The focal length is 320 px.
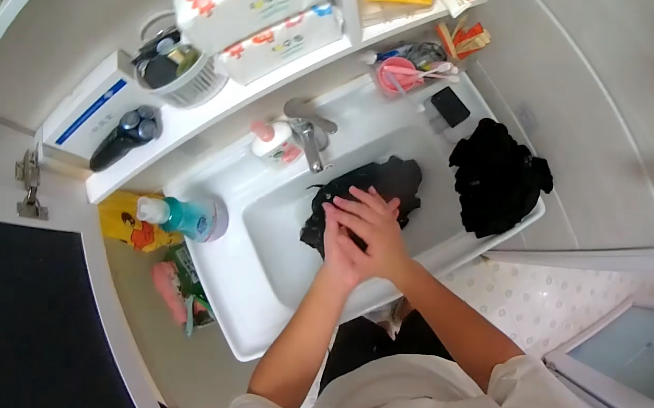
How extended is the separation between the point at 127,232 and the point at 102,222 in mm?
78

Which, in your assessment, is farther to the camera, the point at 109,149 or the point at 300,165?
the point at 300,165

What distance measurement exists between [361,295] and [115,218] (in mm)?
611

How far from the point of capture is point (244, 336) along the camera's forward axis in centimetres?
70.2

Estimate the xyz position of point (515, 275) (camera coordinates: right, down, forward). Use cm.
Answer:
(89.0, 35.7, 132.7)

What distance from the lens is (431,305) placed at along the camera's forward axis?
0.461 m

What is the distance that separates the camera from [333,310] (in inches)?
19.15

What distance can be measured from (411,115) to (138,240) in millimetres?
782

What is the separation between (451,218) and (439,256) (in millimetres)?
91

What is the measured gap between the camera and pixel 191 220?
62.3 centimetres

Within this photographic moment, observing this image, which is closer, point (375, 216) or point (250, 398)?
point (250, 398)

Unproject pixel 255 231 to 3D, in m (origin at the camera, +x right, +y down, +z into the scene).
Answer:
(-0.178, 0.068, 0.786)

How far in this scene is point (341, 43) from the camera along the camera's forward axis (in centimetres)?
40.0

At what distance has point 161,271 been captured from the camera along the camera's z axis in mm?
971

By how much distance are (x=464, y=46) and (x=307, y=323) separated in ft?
2.024

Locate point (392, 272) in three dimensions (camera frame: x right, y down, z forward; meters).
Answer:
(0.099, 0.107, 0.482)

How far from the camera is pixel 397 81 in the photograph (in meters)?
0.642

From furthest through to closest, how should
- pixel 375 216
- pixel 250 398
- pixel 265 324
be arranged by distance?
pixel 265 324 → pixel 375 216 → pixel 250 398

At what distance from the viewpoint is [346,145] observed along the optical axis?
774 mm

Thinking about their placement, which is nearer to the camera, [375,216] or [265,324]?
[375,216]

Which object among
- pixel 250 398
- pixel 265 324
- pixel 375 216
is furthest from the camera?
pixel 265 324

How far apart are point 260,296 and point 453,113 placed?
0.627 meters

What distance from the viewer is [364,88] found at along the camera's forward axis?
70.8 centimetres
